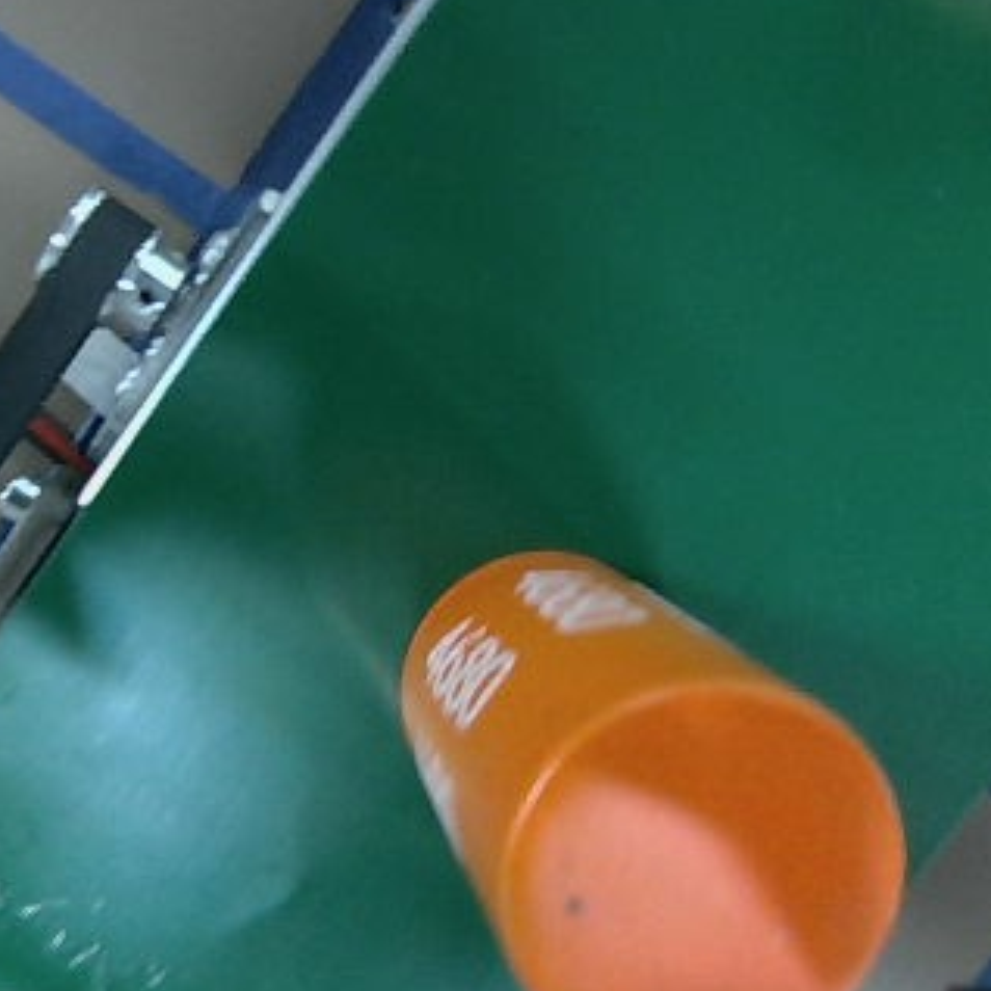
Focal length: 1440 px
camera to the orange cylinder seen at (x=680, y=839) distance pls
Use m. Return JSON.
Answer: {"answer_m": 0.166}
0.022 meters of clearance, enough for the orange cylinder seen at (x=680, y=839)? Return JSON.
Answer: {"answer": false}
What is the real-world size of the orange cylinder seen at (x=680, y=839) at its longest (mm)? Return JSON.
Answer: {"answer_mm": 76}
